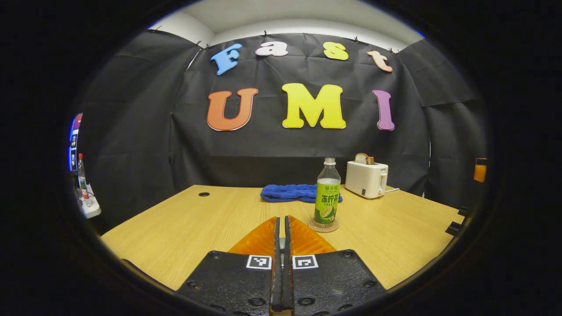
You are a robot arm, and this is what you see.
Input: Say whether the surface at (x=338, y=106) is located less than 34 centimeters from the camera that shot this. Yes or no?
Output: no
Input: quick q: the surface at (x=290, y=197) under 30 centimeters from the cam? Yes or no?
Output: no
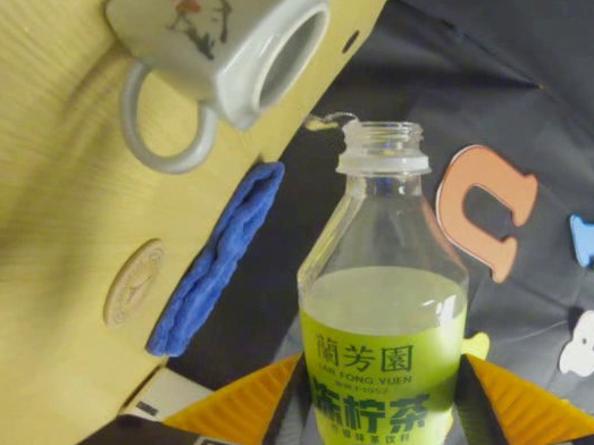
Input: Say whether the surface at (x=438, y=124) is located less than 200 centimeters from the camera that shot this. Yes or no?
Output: yes
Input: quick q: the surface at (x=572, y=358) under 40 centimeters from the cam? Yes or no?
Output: no
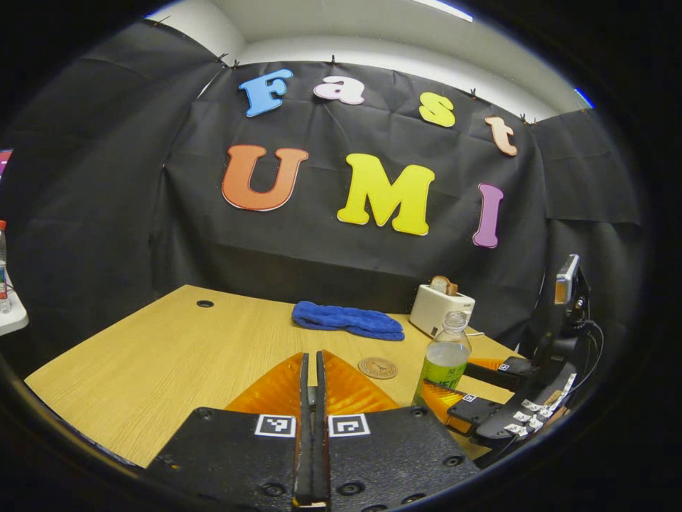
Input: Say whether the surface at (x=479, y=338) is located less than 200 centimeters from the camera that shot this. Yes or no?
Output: yes
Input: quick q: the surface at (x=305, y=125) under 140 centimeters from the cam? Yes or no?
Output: yes
